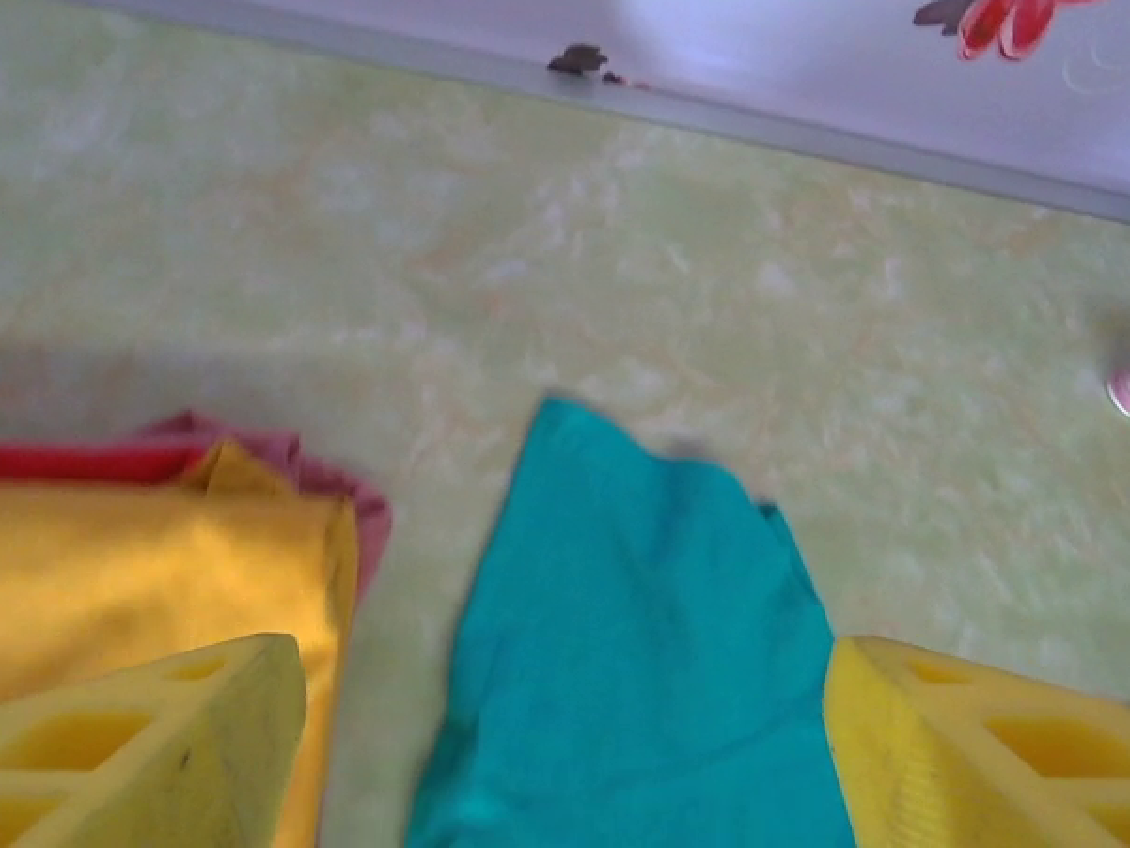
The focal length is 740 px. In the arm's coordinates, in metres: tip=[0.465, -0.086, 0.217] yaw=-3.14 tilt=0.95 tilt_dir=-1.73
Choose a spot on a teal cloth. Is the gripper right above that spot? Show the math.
Teal cloth: pixel (643, 640)
Going straight down, the gripper lands at: (443, 691)
Offset right in the image ≈ 0.076 m
Offset up in the image ≈ 0.021 m
Image right, in the arm's axes = (cos(yaw), sin(yaw)) = (cos(-3.14), sin(-3.14)) = (-1.000, -0.002)
Image up, in the arm's axes = (-sin(yaw), cos(yaw)) = (0.002, -1.000)
Move = offset right × image right + offset up × image up = 0.076 × (-1.000, -0.002) + 0.021 × (0.002, -1.000) = (-0.076, -0.021) m
Target = tip + move = (0.465, -0.086) + (-0.076, -0.021) = (0.389, -0.107) m
Length of the move = √((-0.076)² + (-0.021)²) = 0.079 m
Lined up (within 0.02 m)? 0.079 ≥ 0.02, so no
